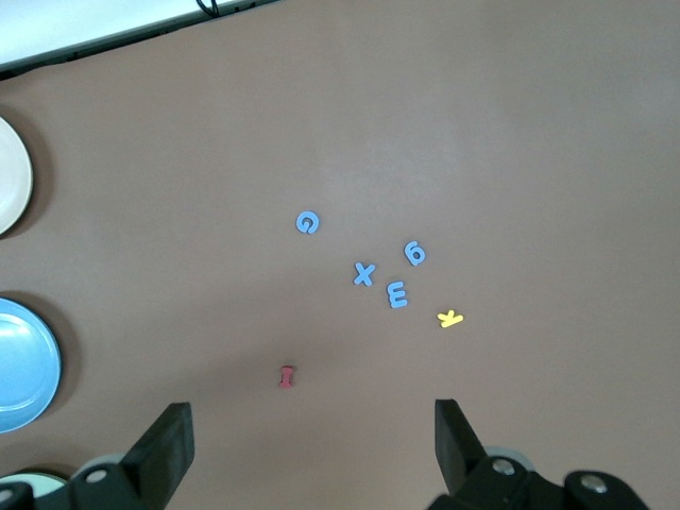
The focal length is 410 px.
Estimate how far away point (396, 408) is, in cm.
62.5
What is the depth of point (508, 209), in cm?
60.6
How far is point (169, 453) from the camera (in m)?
0.128
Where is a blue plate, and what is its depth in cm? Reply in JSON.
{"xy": [29, 350], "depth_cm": 60.4}
